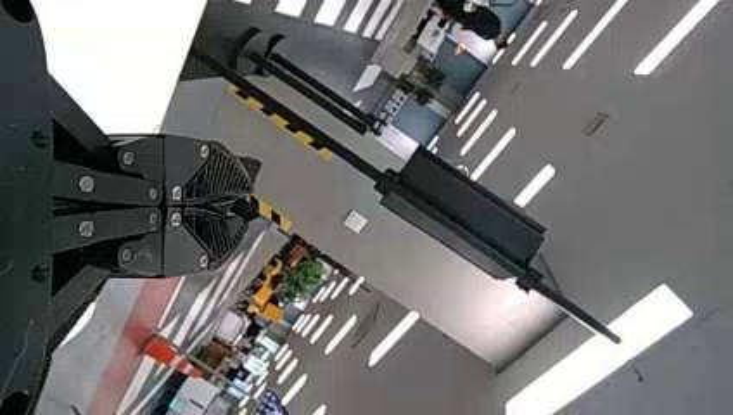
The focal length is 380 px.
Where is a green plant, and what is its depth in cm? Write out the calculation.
Position in the image: (301, 277)
Edges: (285, 290), (317, 261)
Size in pixels = sqrt((317 - 285)^2 + (290 - 261)^2) = 43 px
Actual size ≈ 99.2 cm
Distance = focal length * actual size / size in pixels = 380 * 99.2 / 43 = 876.7 cm
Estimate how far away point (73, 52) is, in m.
0.347
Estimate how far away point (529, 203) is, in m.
4.069
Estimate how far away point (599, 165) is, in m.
3.313
